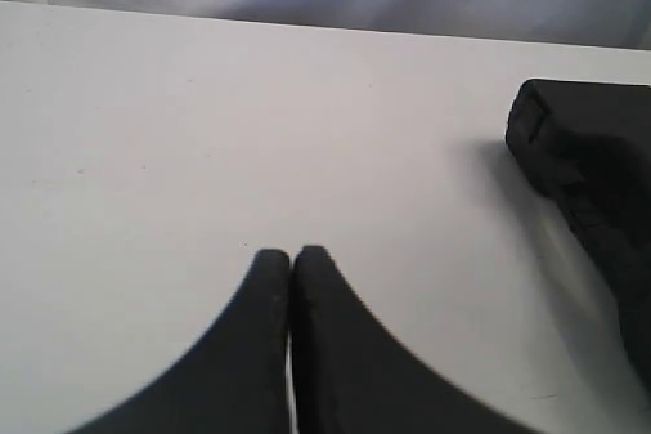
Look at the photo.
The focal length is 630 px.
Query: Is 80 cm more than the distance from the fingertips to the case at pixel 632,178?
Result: Yes.
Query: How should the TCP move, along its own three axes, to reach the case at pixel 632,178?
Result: Right: 21.1 cm; down: 8.3 cm; forward: 26.2 cm.
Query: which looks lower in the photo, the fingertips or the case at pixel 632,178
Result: The fingertips.
